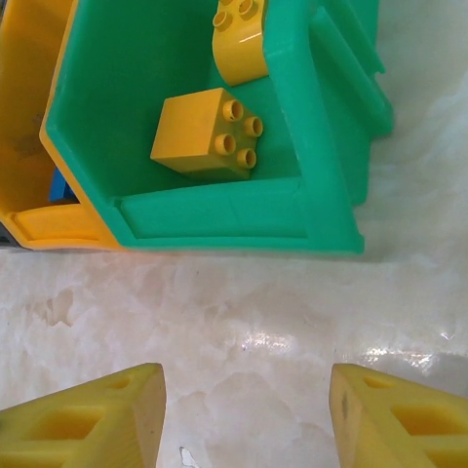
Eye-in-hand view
Suppose the image is mirrored so that its left and right trade places. Is the green container located at (136, 54) then on the left or right side?
right
Panning which way, left or right, would be a mistake if you want the yellow-orange bin located at (6, 165) centred in the shot?
right
If this photo were printed on thin paper and viewed from the printed side, on which side would the green container located at (136, 54) be: left or right?
left
